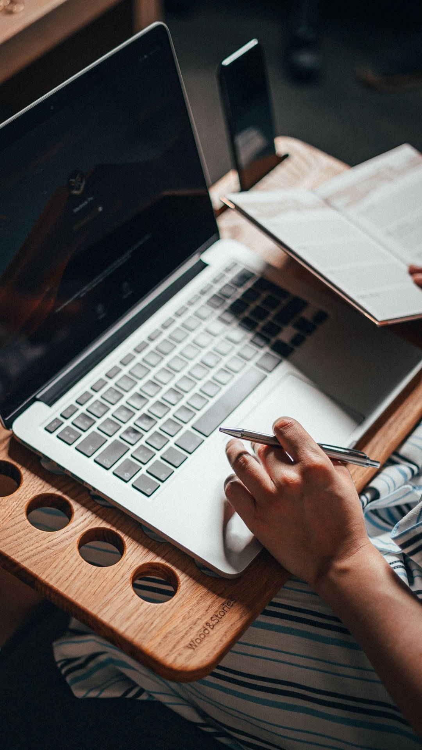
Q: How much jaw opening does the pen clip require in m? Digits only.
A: 0.006
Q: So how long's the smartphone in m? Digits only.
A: 0.144
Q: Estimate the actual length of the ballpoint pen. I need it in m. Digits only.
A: 0.132
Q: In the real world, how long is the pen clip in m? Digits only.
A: 0.040
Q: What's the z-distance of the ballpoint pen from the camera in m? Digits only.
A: 0.659
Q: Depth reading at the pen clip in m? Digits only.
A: 0.664
